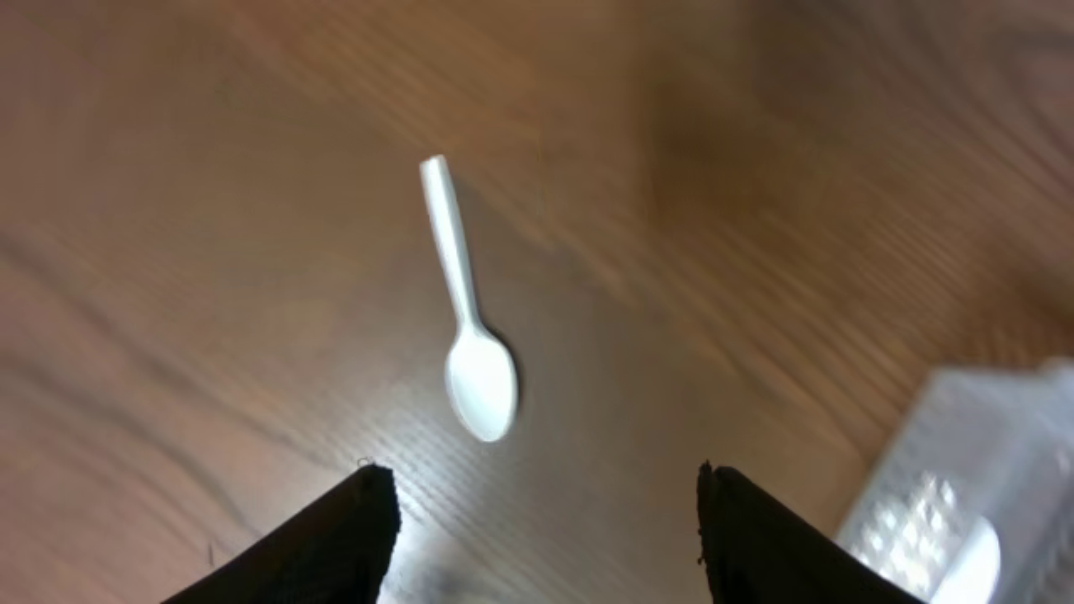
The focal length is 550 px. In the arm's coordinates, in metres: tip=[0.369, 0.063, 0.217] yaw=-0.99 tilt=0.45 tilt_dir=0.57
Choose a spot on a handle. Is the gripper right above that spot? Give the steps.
Handle: pixel (445, 218)
Spot straight below the gripper: (537, 358)
Error right in the picture ~ -0.056 m
Error up in the picture ~ 0.083 m
Picture right, in the arm's axes = (cos(yaw), sin(yaw)) = (cos(-0.99), sin(-0.99)) = (0.549, -0.836)
Picture up, in the arm's axes = (-sin(yaw), cos(yaw)) = (0.836, 0.549)
Move = error right * picture right + error up * picture up = -0.056 * (0.549, -0.836) + 0.083 * (0.836, 0.549) = (0.039, 0.092) m
Goal = tip + move = (0.369, 0.063) + (0.039, 0.092) = (0.408, 0.155) m
Distance to move = sqrt(0.039**2 + 0.092**2) = 0.100 m
Lined up (within 0.02 m)? 0.100 >= 0.02, so no
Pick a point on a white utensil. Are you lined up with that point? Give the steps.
White utensil: pixel (479, 369)
Spot straight below the gripper: (537, 358)
Error right in the picture ~ -0.034 m
Error up in the picture ~ -0.006 m
Picture right, in the arm's axes = (cos(yaw), sin(yaw)) = (cos(-0.99), sin(-0.99)) = (0.549, -0.836)
Picture up, in the arm's axes = (-sin(yaw), cos(yaw)) = (0.836, 0.549)
Move = error right * picture right + error up * picture up = -0.034 * (0.549, -0.836) + (-0.006) * (0.836, 0.549) = (-0.024, 0.025) m
Goal = tip + move = (0.369, 0.063) + (-0.024, 0.025) = (0.345, 0.088) m
Distance to move = sqrt((-0.024)**2 + 0.025**2) = 0.035 m
Lined up (within 0.02 m)? 0.035 >= 0.02, so no
